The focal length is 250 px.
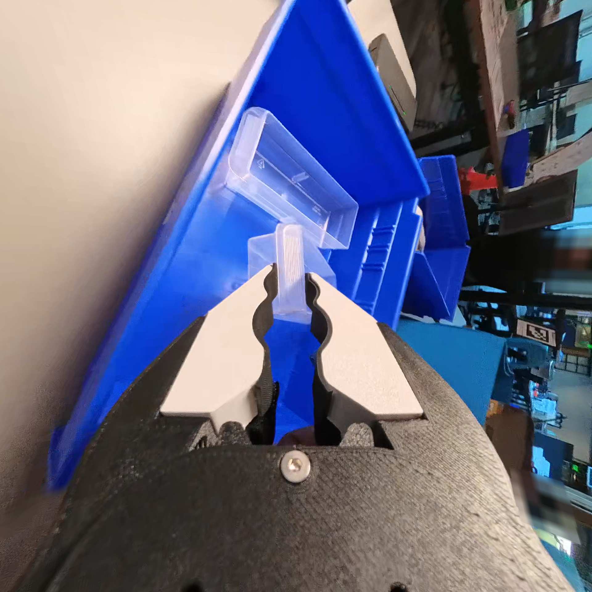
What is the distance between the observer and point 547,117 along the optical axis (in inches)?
162.41

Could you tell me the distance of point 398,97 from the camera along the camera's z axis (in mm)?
374

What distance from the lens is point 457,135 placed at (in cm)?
172.9

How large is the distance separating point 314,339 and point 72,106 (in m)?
0.26

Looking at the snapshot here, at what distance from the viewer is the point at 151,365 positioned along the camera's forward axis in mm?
75

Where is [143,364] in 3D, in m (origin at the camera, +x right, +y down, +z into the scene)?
(-0.114, 0.051, 0.185)

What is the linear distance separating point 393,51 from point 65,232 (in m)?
0.51

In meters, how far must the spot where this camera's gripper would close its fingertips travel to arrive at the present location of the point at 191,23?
0.21

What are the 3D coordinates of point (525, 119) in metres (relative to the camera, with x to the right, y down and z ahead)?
(3.620, -2.792, 3.922)

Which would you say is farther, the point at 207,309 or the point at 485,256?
the point at 485,256

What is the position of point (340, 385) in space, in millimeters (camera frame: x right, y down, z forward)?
(13, 26, 72)

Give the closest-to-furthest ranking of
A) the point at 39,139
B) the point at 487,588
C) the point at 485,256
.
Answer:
the point at 487,588 → the point at 39,139 → the point at 485,256

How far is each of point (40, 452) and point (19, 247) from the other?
4.89 inches

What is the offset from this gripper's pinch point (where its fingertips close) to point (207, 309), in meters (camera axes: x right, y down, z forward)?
(-0.076, 0.026, 0.063)

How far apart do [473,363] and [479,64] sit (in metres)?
1.55

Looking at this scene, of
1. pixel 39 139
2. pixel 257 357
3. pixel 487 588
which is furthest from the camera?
pixel 39 139

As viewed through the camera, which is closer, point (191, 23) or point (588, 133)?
point (191, 23)

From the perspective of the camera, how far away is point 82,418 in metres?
0.10

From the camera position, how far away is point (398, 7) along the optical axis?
1.96 metres

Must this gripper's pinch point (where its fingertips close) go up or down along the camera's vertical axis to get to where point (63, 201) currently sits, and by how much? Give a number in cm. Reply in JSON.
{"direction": "up", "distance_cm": 4.3}

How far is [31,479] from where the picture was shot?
5.93 inches

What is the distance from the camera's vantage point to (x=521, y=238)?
4.704 feet

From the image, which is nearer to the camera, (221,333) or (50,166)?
(221,333)

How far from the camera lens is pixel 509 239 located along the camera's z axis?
150.8 centimetres

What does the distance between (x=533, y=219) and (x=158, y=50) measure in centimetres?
170.9

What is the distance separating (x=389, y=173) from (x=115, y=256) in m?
0.26

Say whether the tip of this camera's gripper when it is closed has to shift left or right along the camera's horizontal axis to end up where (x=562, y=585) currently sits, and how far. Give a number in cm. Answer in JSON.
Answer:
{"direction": "right", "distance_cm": 4.6}
